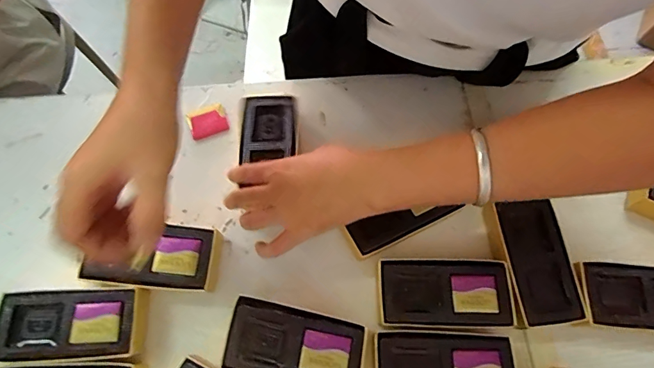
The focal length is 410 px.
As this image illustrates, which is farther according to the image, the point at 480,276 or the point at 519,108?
the point at 519,108

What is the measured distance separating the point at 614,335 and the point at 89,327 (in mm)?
467

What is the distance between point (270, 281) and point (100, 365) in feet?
0.502

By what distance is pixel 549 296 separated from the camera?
1.202 ft

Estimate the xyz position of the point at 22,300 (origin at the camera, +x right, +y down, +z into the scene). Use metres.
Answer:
(-0.258, 0.099, 0.350)

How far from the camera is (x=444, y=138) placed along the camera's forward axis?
0.296 m

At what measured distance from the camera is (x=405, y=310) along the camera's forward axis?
36.1 centimetres

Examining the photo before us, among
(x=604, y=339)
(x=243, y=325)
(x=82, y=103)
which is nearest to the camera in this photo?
(x=243, y=325)

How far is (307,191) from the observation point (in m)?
0.326

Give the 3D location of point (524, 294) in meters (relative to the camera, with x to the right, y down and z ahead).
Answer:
(0.174, 0.098, 0.369)

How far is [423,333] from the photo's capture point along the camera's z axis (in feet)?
1.162

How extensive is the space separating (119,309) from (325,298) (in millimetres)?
179

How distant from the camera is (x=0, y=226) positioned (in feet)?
1.317

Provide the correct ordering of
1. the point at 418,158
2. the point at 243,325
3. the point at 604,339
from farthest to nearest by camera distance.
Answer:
the point at 604,339
the point at 243,325
the point at 418,158

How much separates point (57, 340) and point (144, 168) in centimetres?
20.7

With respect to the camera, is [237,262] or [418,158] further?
[237,262]

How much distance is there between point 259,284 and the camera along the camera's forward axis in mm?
392

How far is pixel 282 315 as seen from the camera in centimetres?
35.5

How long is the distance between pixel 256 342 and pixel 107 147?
19.7 cm

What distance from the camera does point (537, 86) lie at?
48.9 cm

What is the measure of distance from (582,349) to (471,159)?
0.782 feet

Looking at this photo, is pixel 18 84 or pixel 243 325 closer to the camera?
pixel 243 325

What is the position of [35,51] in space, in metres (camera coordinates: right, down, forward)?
(-0.475, -0.216, 0.661)
